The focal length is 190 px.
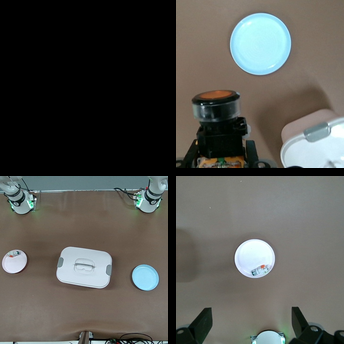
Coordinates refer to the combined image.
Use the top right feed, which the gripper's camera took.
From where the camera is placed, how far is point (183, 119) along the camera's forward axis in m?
0.633

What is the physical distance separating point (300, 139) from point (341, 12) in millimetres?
395

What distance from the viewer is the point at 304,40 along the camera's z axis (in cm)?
60.0

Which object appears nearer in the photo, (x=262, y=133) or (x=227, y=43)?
(x=227, y=43)

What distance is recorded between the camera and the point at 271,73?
2.025ft

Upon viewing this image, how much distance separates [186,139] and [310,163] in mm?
429

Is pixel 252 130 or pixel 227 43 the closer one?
pixel 227 43

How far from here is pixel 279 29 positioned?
58.1 cm

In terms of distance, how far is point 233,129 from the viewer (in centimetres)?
13.4

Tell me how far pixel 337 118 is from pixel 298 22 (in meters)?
0.301

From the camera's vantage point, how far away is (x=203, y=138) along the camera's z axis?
12.6 centimetres

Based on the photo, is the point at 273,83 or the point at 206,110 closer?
the point at 206,110

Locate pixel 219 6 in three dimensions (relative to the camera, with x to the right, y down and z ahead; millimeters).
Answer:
(-124, -238, 558)

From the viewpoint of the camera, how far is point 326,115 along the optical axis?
1.878 feet

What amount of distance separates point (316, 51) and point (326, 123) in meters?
0.230

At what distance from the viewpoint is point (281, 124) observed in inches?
26.01

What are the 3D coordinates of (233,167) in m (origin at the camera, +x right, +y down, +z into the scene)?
(-0.019, 0.060, 0.130)
